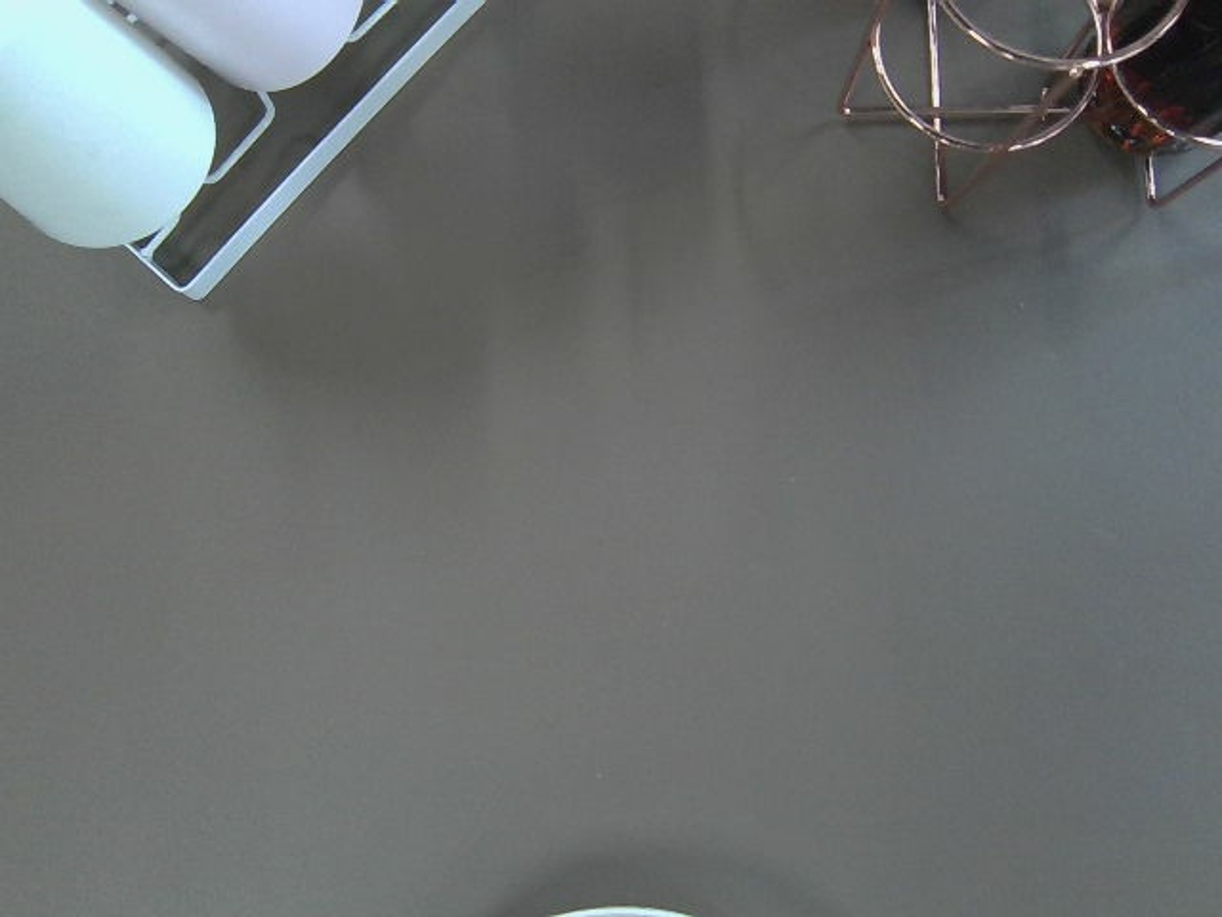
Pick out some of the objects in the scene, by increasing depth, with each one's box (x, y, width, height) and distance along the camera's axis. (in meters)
- white cup: [0, 0, 216, 246]; 0.269 m
- copper wire holder: [838, 0, 384, 208]; 0.329 m
- dark red glass jar: [1086, 0, 136, 155]; 0.335 m
- white metal rack: [128, 0, 357, 300]; 0.384 m

